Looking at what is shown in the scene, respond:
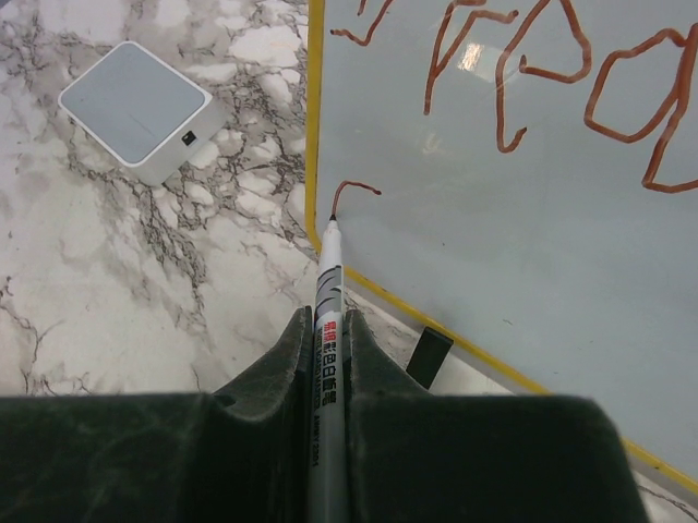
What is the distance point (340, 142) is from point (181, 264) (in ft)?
0.45

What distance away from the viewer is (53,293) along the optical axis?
25.9 cm

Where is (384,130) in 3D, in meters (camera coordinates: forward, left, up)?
(0.149, -0.011, 0.047)

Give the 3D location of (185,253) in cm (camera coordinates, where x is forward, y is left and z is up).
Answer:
(25.4, 9.9, 0.7)

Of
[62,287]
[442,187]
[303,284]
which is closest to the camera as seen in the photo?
[442,187]

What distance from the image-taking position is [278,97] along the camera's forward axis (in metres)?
0.29

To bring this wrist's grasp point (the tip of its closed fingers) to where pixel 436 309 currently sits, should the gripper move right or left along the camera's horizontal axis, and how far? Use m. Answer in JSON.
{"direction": "right", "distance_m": 0.042}

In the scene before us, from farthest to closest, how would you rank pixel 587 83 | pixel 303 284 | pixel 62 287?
1. pixel 62 287
2. pixel 303 284
3. pixel 587 83

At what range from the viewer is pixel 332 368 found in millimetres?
113

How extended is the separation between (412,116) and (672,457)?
15.2cm

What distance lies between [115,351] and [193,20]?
0.26 metres

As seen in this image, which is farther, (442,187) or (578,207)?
(442,187)

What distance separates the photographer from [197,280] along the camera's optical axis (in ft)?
0.81

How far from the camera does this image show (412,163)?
0.15 metres

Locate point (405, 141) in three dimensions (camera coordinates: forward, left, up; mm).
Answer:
(146, -18, 42)

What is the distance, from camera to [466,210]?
0.482ft

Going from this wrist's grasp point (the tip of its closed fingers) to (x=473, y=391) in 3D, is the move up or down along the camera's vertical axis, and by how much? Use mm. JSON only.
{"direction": "down", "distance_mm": 40}

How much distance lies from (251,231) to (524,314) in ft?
0.52

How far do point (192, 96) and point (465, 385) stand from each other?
0.778 feet

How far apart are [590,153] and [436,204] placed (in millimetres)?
53

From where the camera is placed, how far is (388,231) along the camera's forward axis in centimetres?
17.6

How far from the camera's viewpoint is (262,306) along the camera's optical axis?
23.3 cm

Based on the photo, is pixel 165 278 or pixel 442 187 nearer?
pixel 442 187

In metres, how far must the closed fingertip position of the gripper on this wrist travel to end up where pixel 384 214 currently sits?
0.05

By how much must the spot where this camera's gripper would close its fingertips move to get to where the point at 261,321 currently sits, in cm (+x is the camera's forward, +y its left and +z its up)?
(8.0, 4.3, -1.1)

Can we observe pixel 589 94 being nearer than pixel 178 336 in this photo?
Yes

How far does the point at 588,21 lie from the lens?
9.6cm
